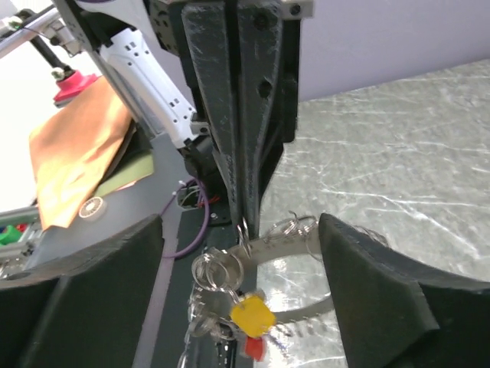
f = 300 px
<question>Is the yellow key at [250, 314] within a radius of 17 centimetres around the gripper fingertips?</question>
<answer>Yes.</answer>
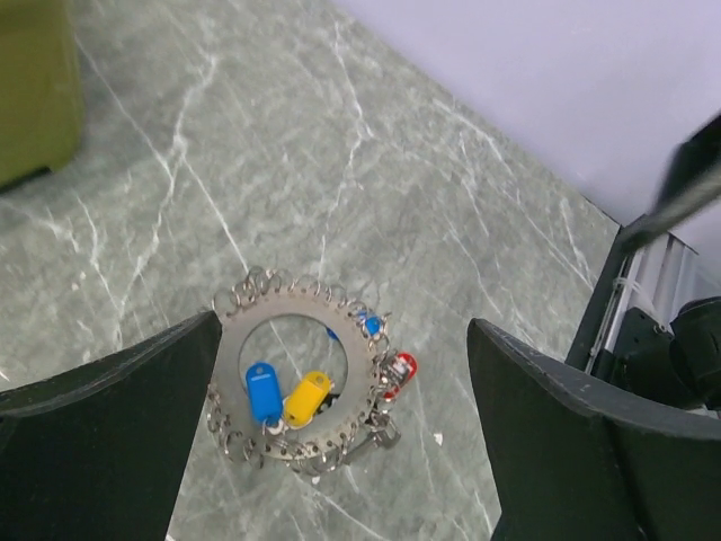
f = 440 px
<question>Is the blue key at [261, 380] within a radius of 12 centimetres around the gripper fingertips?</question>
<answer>No.</answer>
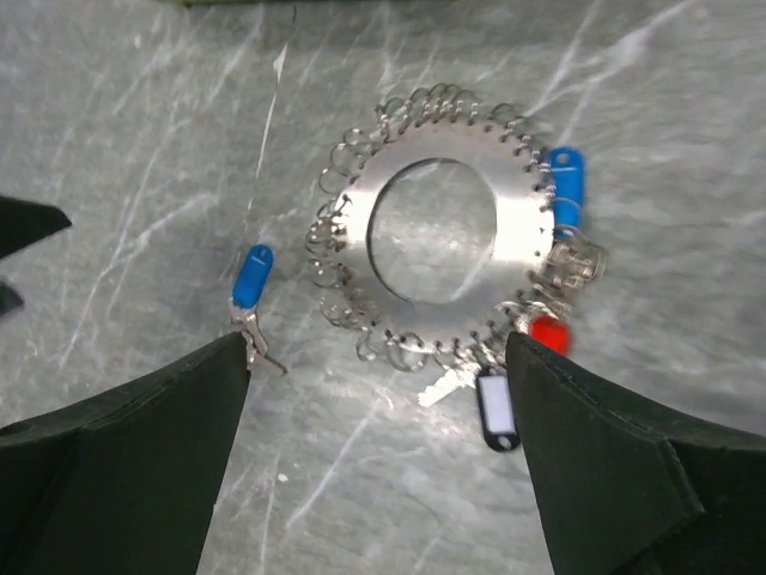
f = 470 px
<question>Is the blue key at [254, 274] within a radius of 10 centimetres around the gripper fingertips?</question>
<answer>No.</answer>
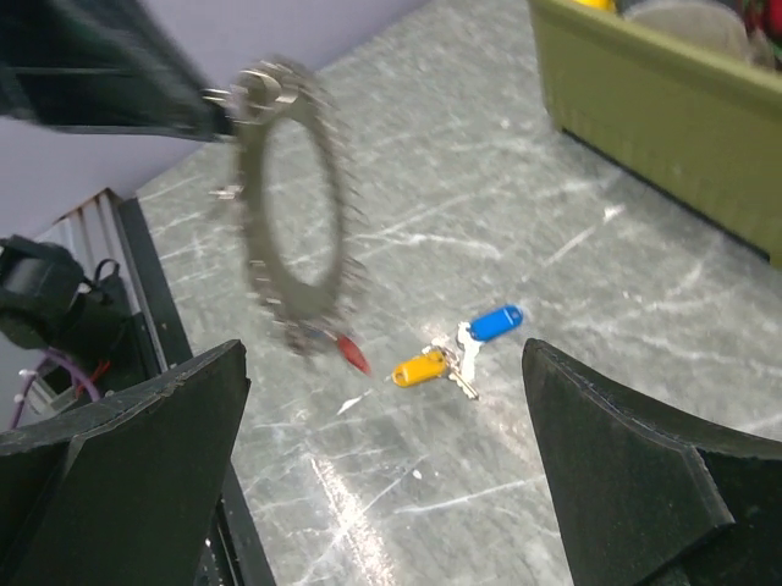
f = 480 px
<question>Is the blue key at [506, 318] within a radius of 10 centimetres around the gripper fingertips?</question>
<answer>No.</answer>
